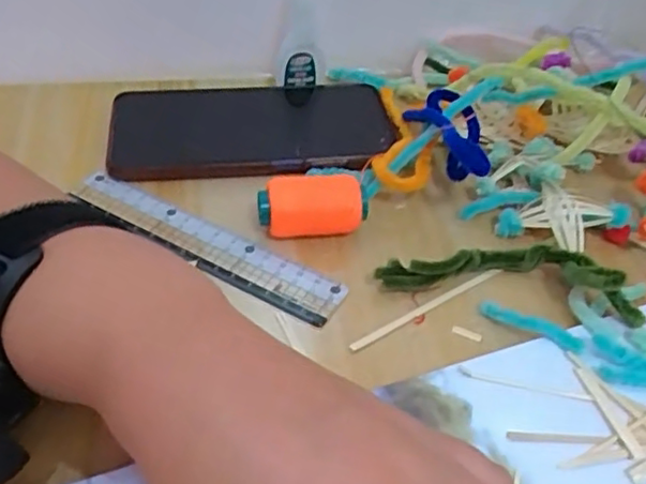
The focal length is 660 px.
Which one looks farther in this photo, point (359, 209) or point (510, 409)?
point (359, 209)

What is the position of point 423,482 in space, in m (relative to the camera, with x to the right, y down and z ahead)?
(0.028, 0.067, 0.183)

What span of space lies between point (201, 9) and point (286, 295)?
0.260 meters

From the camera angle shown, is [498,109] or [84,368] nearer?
[84,368]

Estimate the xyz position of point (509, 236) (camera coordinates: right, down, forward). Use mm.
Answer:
(99, -3, 353)

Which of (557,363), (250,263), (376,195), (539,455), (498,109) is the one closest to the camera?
(539,455)

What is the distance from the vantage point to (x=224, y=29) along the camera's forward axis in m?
0.476

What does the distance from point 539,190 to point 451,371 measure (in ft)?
0.437

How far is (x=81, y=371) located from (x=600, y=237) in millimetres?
269

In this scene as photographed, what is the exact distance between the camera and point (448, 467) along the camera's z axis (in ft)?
0.631

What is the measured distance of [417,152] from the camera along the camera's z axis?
1.205ft

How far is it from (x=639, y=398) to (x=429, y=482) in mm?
137

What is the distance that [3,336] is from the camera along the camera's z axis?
22.0 centimetres

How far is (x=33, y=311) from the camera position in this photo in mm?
221

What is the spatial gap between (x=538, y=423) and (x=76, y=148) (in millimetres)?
326

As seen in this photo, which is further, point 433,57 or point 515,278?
point 433,57

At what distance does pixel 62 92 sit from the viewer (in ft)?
1.401

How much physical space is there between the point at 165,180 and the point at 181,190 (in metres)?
0.012

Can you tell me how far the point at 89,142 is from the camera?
432 mm

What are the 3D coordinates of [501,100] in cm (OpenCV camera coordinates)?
(10.9, -8.6, 40.3)

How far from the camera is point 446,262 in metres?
0.323

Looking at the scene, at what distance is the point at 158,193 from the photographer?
0.358 meters

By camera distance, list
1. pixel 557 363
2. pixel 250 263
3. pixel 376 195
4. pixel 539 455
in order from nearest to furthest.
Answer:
pixel 539 455, pixel 557 363, pixel 250 263, pixel 376 195
